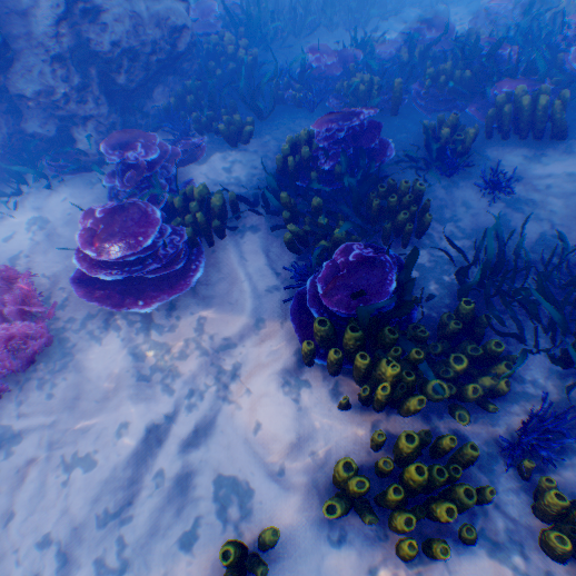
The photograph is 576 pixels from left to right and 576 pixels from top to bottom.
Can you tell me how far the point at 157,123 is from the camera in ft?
24.2

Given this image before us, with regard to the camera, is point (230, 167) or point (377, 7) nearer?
point (230, 167)

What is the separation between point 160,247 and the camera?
470cm

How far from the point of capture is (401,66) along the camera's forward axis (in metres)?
7.59

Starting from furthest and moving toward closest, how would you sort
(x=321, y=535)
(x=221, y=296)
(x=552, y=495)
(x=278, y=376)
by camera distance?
(x=221, y=296)
(x=278, y=376)
(x=321, y=535)
(x=552, y=495)

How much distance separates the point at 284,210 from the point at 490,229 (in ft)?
8.89

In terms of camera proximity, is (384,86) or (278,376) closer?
(278,376)

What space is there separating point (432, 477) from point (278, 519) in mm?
1396

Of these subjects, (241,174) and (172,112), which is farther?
(172,112)

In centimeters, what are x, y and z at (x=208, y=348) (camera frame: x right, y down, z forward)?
(-93, 71, 430)

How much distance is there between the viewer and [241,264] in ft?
16.6

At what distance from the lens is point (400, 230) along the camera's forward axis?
4.86m

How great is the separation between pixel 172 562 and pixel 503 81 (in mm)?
8337

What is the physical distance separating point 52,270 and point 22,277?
1.56 feet

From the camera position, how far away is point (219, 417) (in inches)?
149

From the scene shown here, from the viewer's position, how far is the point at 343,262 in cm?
394

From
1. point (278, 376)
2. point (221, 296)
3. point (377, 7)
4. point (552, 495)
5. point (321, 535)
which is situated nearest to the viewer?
point (552, 495)

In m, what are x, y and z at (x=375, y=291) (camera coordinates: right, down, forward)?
(0.89, 0.03, 3.56)

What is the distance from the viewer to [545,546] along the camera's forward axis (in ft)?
8.70

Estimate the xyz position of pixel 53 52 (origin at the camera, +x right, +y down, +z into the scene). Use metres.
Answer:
(-3.67, -3.71, 5.74)

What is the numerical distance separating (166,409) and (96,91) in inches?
223

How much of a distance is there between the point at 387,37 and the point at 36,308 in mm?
11585

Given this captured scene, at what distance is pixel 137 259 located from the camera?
4537 millimetres
